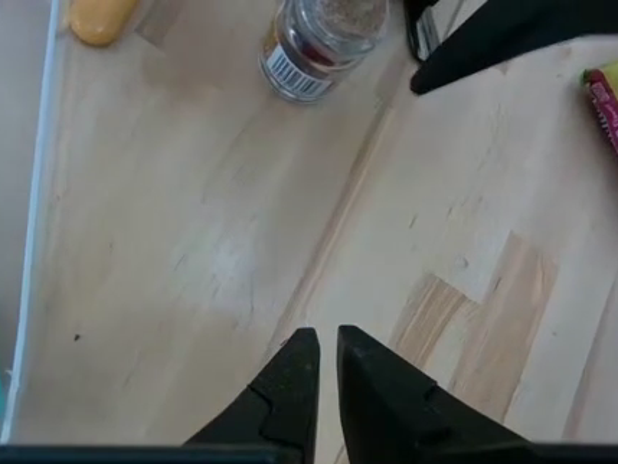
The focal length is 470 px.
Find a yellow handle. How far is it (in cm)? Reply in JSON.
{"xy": [94, 29], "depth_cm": 18.9}
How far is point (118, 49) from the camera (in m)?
0.197
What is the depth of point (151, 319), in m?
0.196
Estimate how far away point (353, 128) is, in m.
0.234
